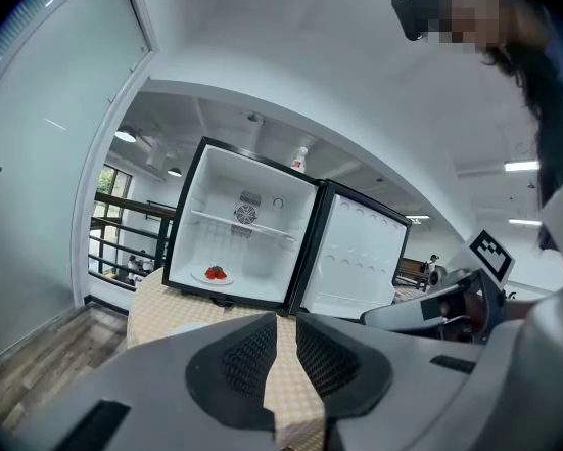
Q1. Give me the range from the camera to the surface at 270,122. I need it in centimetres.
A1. 284cm.

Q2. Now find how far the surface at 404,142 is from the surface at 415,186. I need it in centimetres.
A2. 67cm.

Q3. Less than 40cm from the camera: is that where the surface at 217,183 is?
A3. No.

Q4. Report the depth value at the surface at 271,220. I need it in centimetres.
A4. 69cm.

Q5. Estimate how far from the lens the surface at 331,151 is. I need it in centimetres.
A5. 319cm.

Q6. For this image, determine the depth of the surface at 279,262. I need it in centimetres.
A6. 61cm.

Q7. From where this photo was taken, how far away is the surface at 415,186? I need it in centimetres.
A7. 182cm.

